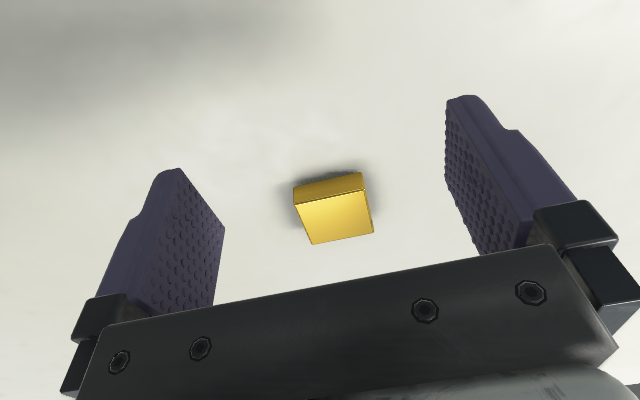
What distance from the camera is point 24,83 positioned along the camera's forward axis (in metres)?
0.18

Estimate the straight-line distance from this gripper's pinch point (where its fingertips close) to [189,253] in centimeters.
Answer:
5.5

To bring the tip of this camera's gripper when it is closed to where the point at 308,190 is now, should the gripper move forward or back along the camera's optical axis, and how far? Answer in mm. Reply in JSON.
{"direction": "forward", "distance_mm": 103}

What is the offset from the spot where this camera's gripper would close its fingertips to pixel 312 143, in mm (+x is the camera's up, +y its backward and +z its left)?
(26, -84, 4)

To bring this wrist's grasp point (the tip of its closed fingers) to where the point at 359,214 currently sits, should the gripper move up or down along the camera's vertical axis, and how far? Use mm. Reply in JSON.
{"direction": "down", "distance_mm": 21}

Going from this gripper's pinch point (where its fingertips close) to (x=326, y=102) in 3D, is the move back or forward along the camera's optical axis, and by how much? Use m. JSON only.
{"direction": "forward", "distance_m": 0.064}

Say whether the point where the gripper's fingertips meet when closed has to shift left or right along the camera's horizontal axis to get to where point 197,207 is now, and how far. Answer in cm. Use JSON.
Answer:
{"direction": "left", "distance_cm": 4.6}

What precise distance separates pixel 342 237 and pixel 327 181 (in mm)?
49

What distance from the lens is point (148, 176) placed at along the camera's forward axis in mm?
226

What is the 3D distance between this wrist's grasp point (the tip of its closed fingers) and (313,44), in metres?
0.08

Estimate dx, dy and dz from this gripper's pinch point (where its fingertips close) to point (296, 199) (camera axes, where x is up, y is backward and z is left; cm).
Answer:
(-1.0, -10.0, 1.6)

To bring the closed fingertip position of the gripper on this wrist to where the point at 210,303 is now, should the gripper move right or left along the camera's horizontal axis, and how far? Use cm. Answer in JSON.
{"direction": "left", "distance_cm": 3.9}

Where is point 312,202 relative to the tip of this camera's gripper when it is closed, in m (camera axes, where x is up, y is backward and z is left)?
(-0.012, -0.097, 0.005)

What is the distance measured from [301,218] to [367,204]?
47 mm

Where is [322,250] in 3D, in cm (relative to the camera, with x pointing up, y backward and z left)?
(-4.5, -30.0, -0.2)

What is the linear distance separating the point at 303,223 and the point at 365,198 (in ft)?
0.16

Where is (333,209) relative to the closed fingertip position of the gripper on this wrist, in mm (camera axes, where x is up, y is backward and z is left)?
(-17, -104, -10)

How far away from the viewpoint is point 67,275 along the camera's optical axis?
303 millimetres

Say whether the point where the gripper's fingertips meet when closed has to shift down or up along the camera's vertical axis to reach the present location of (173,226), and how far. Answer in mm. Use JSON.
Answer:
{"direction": "down", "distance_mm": 19}

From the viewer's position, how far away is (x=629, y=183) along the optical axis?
0.26 m
